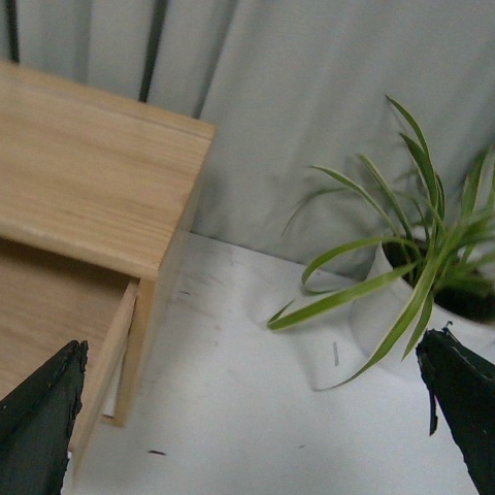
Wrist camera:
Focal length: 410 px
Which way, and how far, should the hand shift sideways to be centered on the potted plant (millimetres)? Number only. Use signs: + is left. -> -244
How far away from the viewer does the potted plant sit (millimetres)? Number only. -> 434
